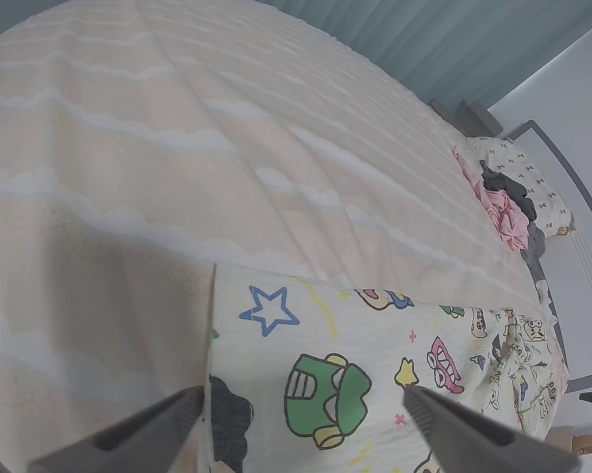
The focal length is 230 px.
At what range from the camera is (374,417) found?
9.3 centimetres

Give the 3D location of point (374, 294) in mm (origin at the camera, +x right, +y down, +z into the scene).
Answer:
(49, 35, 134)

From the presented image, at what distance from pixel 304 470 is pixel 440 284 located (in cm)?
22.2

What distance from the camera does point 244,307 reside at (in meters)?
0.100

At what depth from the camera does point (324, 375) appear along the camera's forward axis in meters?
0.098

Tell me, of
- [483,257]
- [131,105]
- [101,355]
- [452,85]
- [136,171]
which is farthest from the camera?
[452,85]

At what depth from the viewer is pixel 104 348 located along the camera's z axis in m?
0.071

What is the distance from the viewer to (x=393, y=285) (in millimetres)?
177

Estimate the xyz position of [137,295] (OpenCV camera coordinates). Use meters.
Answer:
(-0.073, 0.024, 0.090)

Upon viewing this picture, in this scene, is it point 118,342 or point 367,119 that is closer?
point 118,342

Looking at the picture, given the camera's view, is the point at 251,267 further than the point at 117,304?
Yes

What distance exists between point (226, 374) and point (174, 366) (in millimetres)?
24

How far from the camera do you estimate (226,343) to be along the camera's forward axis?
0.089 m

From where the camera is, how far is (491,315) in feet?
0.821

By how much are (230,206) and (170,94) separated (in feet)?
0.414

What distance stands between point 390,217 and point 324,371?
0.584 ft

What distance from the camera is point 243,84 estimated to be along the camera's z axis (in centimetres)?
23.5

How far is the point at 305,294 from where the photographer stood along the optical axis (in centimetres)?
11.5

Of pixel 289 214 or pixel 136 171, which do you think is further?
pixel 289 214

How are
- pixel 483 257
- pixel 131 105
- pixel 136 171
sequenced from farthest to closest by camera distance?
pixel 483 257, pixel 131 105, pixel 136 171

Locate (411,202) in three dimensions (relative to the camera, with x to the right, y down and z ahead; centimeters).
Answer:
(14.7, -4.7, 27.7)

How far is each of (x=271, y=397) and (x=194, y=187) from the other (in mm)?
123

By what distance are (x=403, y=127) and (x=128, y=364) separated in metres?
0.588
